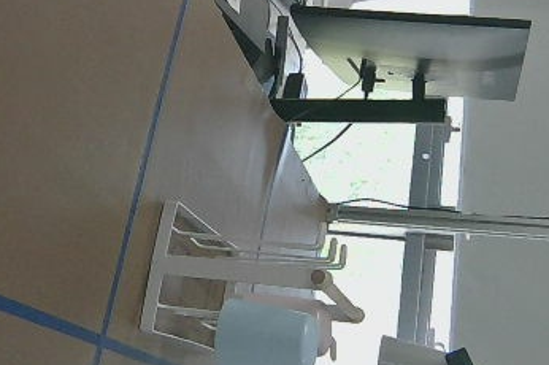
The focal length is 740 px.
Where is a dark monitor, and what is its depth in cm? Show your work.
Location: (465, 54)
Endpoints: (309, 47), (523, 60)
Size in the image = √((523 − 309)² + (60 − 47)²) = 214 px
Real size ≈ 31.6 cm
Distance = focal length × real size ÷ size in the image = 740 × 31.6 ÷ 214 = 109.3 cm
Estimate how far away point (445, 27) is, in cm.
97.4
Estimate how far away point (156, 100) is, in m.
0.72
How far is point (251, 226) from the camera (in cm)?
101.9
